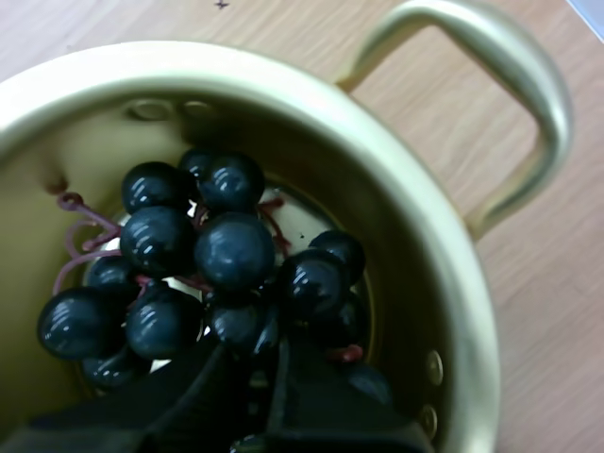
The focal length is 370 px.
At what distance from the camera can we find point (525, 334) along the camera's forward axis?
153 mm

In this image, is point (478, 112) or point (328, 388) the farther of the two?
point (478, 112)

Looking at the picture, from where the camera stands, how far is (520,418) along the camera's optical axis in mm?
152

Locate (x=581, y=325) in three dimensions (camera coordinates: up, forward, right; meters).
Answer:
(-0.040, 0.152, 0.117)

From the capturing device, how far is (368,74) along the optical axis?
0.154 m

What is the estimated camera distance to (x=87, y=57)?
0.091 metres

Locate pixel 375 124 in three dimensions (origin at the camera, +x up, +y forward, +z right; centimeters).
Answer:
(2.5, 8.6, 1.7)

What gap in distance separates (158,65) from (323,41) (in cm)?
9.2

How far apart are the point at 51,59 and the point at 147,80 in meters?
0.108

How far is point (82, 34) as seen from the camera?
161 mm

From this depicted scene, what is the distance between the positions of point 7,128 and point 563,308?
0.669 ft

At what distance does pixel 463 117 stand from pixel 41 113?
0.151m

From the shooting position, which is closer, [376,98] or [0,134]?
[0,134]

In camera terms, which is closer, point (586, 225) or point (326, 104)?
point (326, 104)

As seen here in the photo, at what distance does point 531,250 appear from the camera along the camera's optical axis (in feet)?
0.504

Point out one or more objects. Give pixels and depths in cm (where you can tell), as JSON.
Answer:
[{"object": "grapes", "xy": [226, 250], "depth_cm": 9.3}, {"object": "handle", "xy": [535, 80]}]

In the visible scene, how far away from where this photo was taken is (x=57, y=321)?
96mm

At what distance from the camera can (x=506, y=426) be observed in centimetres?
15.2
